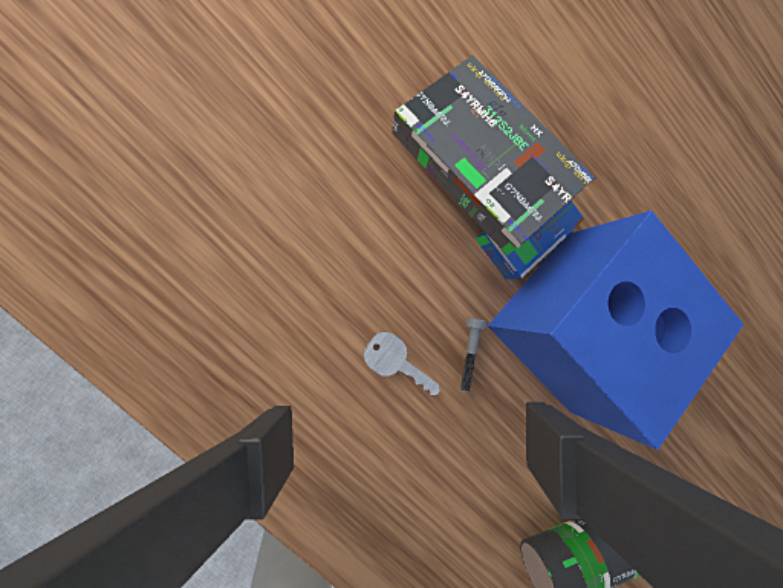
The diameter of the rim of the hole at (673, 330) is 2.2 cm.
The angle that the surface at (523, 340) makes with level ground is 90 degrees.
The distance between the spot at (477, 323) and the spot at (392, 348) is 5.1 cm.
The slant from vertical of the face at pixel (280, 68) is 90 degrees.
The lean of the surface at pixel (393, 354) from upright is 90 degrees.
